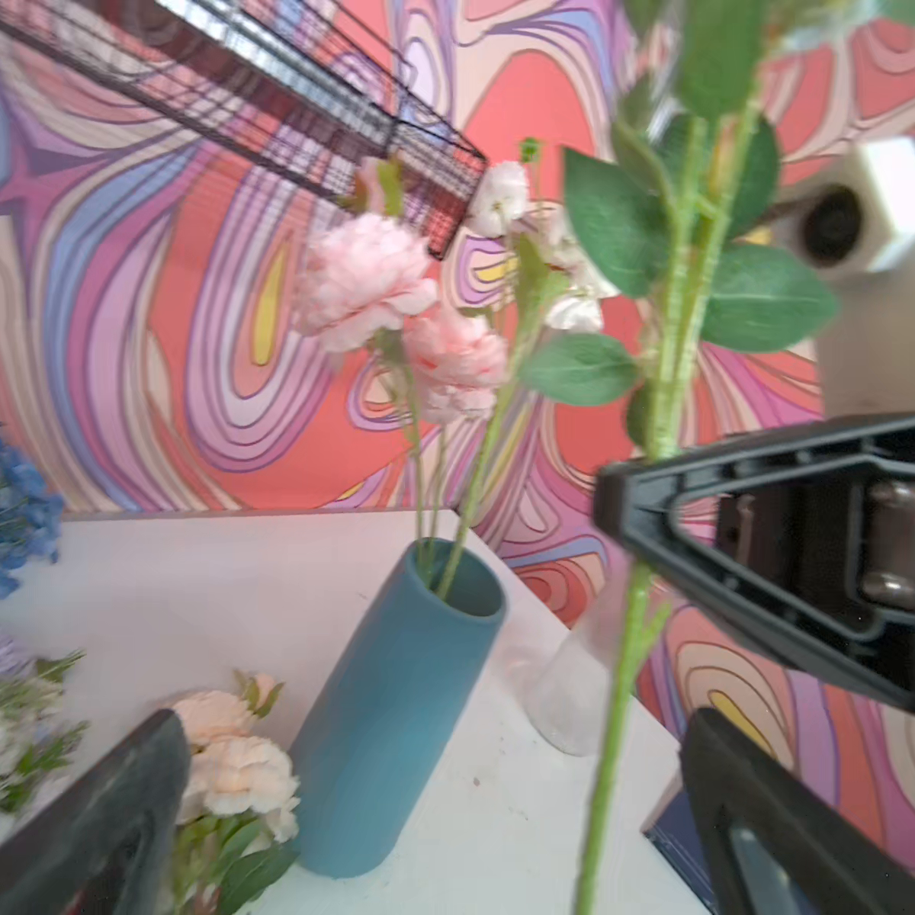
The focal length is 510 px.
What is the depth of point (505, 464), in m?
0.927
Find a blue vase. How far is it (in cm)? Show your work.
Location: (395, 694)
Endpoints: (328, 679), (447, 740)
Apparent size = √((447 − 328)² + (740 − 679)²) = 134 px
Physical size ≈ 8.2 cm
Depth = focal length × physical size ÷ apparent size = 510 × 8.2 ÷ 134 = 31.2 cm
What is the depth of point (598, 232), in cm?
13.9
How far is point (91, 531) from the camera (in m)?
0.514
